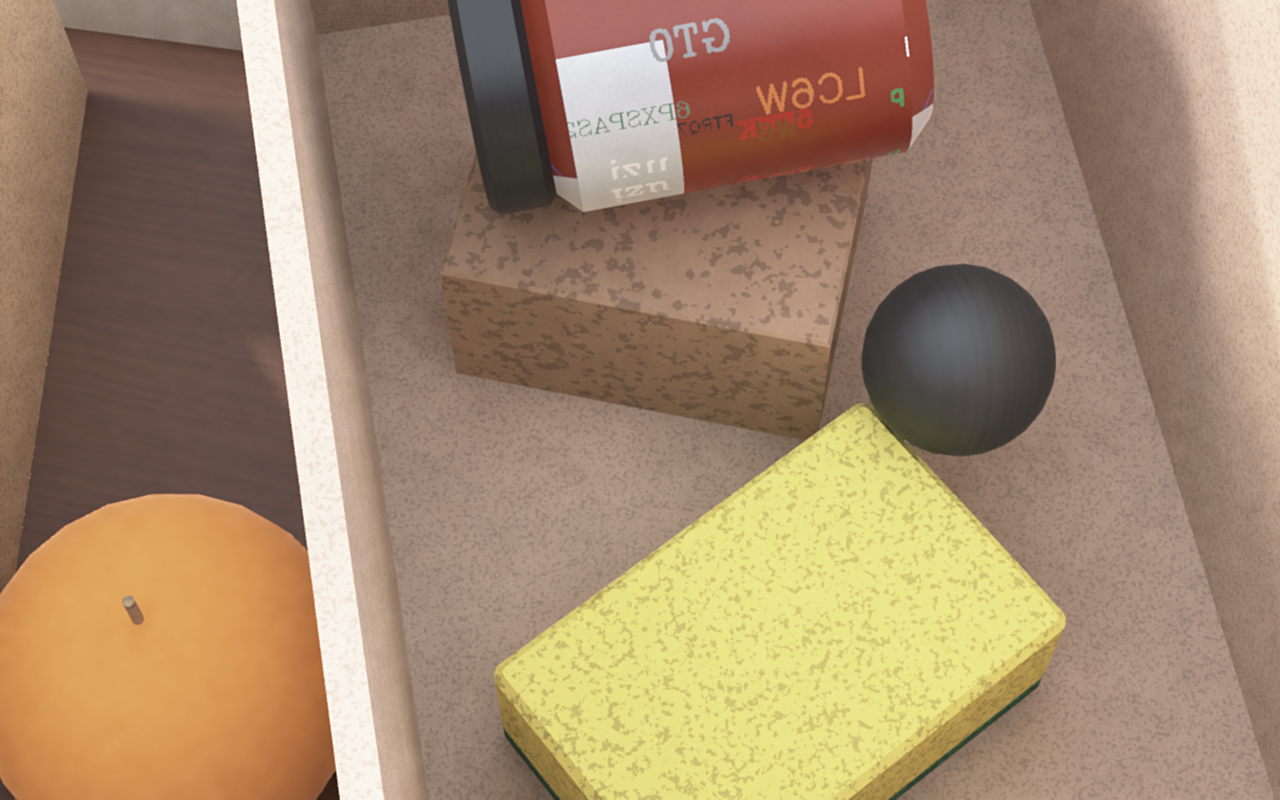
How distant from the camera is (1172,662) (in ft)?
1.80

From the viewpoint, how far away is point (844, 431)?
532 millimetres

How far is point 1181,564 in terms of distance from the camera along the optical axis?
1.840 feet

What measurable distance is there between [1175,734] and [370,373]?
20.9 cm

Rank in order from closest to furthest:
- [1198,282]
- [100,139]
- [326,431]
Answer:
[326,431], [1198,282], [100,139]

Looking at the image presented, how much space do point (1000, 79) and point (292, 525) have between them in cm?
21.6

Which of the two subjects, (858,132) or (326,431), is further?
(858,132)

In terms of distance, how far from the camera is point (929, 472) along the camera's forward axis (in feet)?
1.73

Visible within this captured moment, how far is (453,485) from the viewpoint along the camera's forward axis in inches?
22.46

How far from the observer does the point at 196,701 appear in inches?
18.75

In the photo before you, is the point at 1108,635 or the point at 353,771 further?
the point at 1108,635

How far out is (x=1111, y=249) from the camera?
59.3 cm

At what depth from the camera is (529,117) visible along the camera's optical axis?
49.7cm

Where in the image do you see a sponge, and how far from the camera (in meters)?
(788, 641), 0.510 meters

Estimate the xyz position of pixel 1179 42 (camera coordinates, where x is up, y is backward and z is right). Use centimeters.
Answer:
(7.7, -51.5, 11.7)

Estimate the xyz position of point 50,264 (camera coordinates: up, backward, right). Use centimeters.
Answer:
(3.4, -59.1, -14.6)

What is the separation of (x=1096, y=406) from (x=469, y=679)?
6.52 inches

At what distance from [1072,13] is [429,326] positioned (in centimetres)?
17.8
